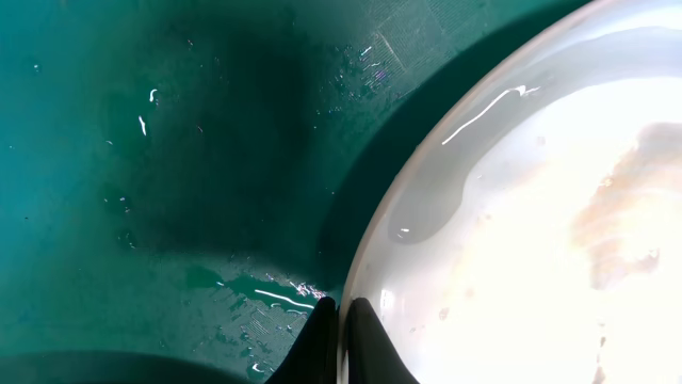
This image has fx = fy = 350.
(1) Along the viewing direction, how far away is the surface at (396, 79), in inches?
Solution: ~3.5 inches
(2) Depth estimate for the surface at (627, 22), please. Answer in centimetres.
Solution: ~8.7 centimetres
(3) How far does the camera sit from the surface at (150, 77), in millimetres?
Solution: ~82 millimetres
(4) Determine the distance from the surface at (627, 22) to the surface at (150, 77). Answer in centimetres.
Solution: ~11.9 centimetres
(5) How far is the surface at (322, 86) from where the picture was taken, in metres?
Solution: ~0.087 metres
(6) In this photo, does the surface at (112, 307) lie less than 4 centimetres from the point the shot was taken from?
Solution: no
